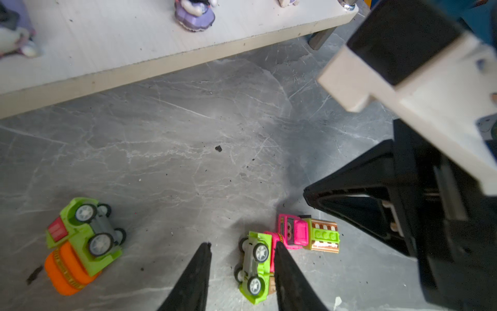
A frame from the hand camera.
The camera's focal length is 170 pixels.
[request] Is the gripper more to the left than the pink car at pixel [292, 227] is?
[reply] Yes.
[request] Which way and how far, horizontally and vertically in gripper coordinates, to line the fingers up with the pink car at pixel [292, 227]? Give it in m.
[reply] 0.048 metres to the right and 0.044 metres down.
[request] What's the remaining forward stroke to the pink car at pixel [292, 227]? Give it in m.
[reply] ~0.054 metres.
